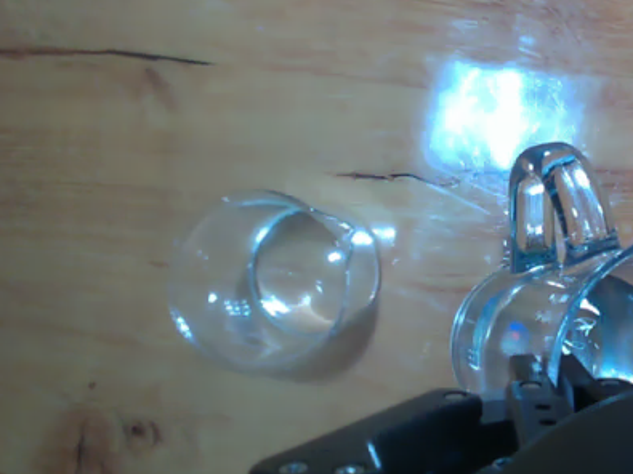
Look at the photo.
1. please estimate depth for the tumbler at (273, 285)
45.4 centimeters.
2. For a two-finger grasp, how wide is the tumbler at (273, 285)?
Maybe 13.4 centimeters.
